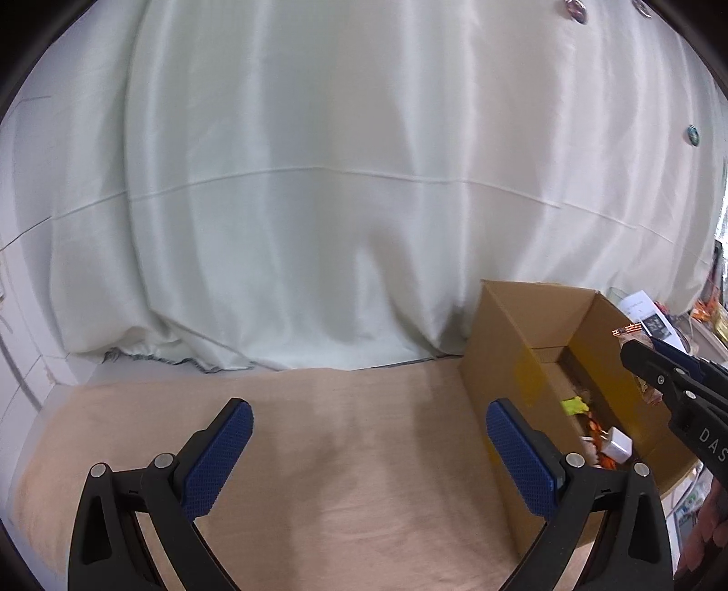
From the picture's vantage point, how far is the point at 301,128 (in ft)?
0.858

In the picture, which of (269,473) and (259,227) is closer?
(269,473)

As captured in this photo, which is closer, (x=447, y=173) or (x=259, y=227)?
(x=447, y=173)

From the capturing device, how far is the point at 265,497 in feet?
0.832

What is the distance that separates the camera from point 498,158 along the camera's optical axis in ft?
0.974

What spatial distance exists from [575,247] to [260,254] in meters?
0.515

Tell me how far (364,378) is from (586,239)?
46.0cm

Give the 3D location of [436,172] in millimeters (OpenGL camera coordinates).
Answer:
(76, 166, -281)

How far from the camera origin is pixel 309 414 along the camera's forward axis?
0.359m

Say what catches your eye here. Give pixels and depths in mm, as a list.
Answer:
- tan cloth-covered table (346, 455): 312 mm
- pale draped curtain (341, 182): 286 mm

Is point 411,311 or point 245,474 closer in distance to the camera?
point 245,474

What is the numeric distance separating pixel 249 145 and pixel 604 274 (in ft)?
2.141

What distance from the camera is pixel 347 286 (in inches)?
15.78

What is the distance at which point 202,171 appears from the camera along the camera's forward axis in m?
0.254

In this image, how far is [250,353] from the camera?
1.421 ft

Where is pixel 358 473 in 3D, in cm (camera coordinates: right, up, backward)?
(-1.3, -18.0, -29.1)

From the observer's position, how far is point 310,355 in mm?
456

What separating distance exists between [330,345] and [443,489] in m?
0.289
